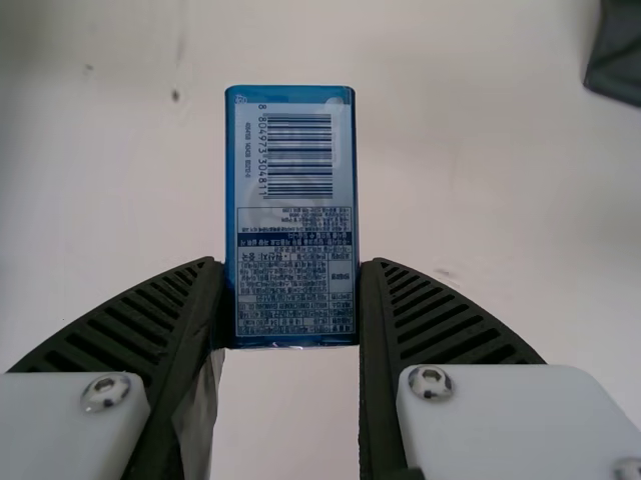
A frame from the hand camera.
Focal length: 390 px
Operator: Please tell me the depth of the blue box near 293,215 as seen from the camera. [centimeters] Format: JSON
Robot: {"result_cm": 11.7}
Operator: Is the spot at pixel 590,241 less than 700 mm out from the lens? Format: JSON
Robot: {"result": true}
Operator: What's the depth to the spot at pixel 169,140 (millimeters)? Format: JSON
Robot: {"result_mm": 281}
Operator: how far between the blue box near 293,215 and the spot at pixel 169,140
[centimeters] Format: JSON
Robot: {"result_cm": 20.2}
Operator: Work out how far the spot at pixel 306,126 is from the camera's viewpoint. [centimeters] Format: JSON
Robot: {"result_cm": 11.8}
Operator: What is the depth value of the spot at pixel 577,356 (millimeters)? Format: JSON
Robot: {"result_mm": 378}
